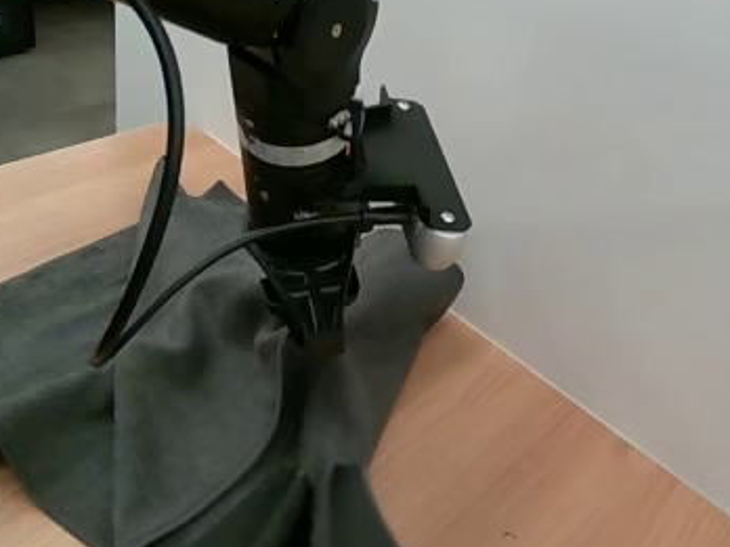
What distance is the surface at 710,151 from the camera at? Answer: 19.6 in
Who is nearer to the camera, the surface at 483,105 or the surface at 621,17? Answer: the surface at 621,17
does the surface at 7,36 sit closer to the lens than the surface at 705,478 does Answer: no
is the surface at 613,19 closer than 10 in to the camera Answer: no
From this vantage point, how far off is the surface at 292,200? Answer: 16.8 in
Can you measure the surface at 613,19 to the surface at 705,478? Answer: 13.4 in
